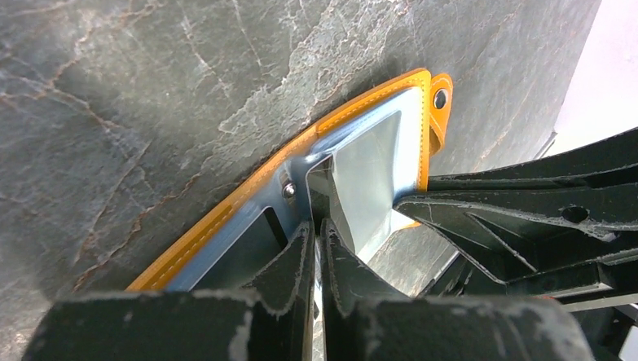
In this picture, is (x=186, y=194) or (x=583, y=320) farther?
(x=583, y=320)

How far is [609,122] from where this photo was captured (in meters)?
0.499

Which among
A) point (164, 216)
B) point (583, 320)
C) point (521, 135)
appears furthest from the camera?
point (521, 135)

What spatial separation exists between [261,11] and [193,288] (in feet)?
0.290

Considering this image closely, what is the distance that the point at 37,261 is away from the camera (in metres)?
0.082

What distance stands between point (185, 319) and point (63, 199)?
2.67 inches

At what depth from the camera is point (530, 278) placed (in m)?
0.185

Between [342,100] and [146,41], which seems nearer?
[146,41]

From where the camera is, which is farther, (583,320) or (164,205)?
(583,320)

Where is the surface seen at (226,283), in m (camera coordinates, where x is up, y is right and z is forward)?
(-0.037, -0.033, 0.125)

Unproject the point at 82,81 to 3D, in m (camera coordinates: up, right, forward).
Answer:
(0.021, -0.050, 0.075)

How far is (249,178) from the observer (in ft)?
0.393

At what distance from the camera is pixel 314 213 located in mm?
142

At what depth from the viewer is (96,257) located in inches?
3.63

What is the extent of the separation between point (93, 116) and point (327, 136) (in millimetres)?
78

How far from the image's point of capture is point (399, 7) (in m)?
0.143

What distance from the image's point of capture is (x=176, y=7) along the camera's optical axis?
0.083m

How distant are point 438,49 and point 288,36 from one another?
0.102m

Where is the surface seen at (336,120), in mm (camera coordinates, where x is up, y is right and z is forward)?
(23, 7, 136)

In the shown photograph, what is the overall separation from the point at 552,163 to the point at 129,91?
0.584 ft

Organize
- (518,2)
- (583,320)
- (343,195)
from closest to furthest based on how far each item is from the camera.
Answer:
(343,195)
(518,2)
(583,320)

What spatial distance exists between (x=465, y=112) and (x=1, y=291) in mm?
246

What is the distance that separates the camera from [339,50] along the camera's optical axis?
12.7 centimetres
